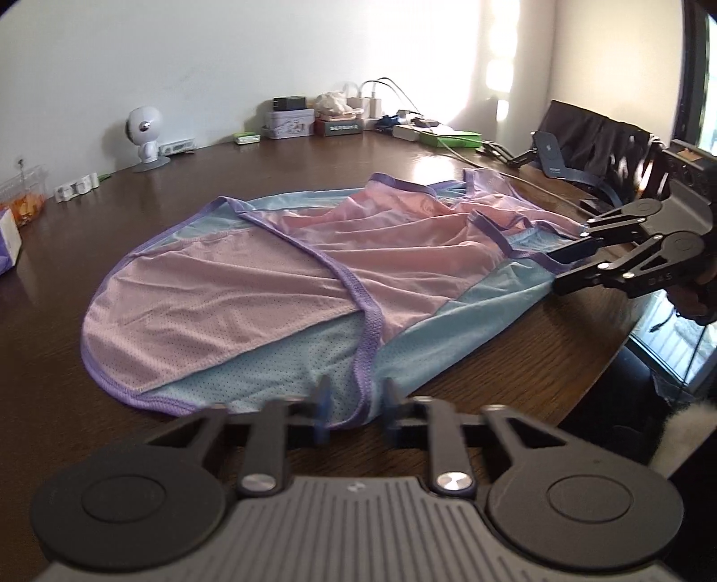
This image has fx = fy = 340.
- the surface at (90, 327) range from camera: 0.19 meters
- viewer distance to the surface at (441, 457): 0.07 meters
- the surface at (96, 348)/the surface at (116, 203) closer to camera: The surface at (96, 348)
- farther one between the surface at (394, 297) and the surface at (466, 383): The surface at (394, 297)
